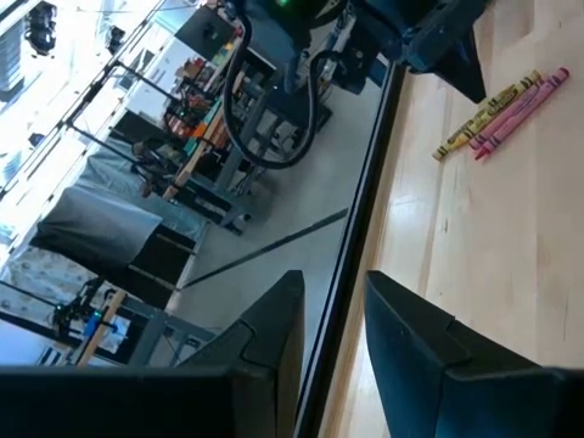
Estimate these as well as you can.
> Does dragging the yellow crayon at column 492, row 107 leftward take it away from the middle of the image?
No.
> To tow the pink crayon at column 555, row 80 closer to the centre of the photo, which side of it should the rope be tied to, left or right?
Left.
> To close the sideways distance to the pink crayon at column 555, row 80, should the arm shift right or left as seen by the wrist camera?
Right.
